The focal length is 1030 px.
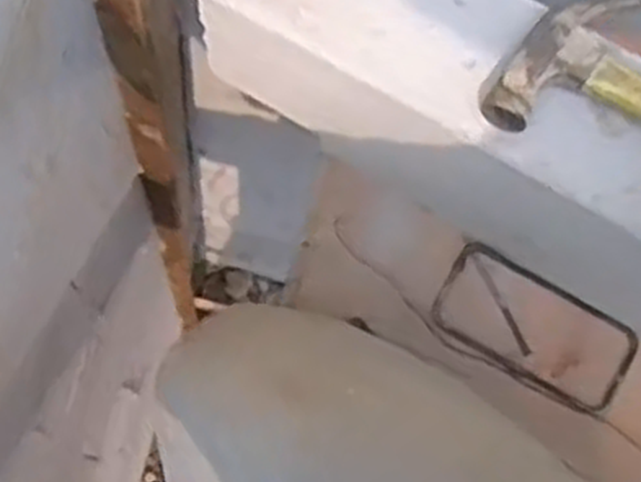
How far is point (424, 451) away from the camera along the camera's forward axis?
54.7 centimetres

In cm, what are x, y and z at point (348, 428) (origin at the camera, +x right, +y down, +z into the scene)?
(1.4, 9.8, 55.0)

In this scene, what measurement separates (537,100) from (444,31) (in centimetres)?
6.8

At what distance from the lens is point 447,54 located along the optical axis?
60.8cm

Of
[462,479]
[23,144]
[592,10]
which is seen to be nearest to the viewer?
[462,479]

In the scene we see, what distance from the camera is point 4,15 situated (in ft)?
1.863

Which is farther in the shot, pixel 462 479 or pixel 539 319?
pixel 539 319

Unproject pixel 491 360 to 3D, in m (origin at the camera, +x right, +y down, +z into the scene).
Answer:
(0.126, 0.087, 0.777)

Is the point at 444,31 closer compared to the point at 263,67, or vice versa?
the point at 444,31

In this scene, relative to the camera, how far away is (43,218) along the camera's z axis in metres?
0.773

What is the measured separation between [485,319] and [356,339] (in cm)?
20.2

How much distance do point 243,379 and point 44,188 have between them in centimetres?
27.7

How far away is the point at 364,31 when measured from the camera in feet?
2.006

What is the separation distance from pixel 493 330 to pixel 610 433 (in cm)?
10.9

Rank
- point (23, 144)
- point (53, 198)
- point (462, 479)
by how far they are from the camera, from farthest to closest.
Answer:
point (53, 198)
point (23, 144)
point (462, 479)

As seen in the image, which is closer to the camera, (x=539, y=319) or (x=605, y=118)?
(x=605, y=118)

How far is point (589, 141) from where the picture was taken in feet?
2.006

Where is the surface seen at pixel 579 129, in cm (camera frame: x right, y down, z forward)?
(15.1, -6.5, 61.2)

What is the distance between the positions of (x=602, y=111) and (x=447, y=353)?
0.758 ft

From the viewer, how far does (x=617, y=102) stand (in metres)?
0.595

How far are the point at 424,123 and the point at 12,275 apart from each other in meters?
0.316

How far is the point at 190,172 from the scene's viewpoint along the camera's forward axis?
66.58 inches

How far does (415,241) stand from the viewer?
77.9 cm
